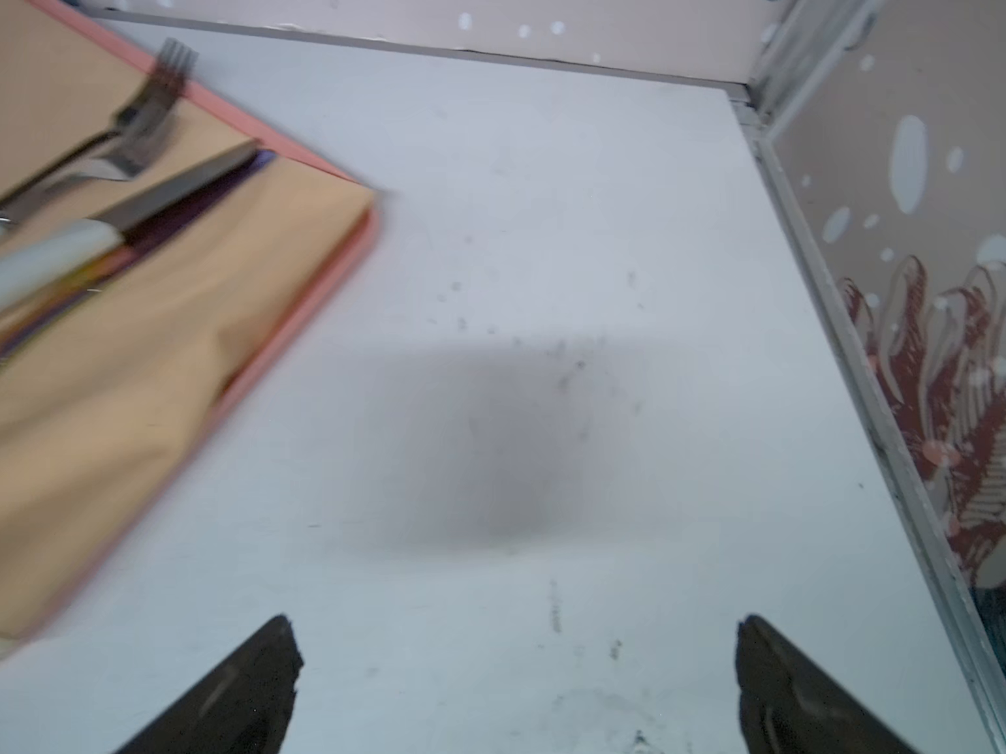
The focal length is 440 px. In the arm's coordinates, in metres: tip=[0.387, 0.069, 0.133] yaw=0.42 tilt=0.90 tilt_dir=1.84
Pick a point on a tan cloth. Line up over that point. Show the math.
Tan cloth: at (85, 421)
Going straight down, the gripper lands at: (460, 620)
Error right in the image ≈ -0.161 m
Error up in the image ≈ 0.070 m
Image right, in the arm's axes = (cos(yaw), sin(yaw)) = (cos(0.42), sin(0.42)) = (0.913, 0.408)
Image up, in the arm's axes = (-sin(yaw), cos(yaw)) = (-0.408, 0.913)
Move = error right × image right + error up × image up = -0.161 × (0.913, 0.408) + 0.070 × (-0.408, 0.913) = (-0.176, -0.002) m
New position = tip + move = (0.387, 0.069) + (-0.176, -0.002) = (0.211, 0.067) m
Distance to move = √((-0.176)² + (-0.002)²) = 0.176 m
Lined up already (within 0.02 m)? 0.176 ≥ 0.02, so no
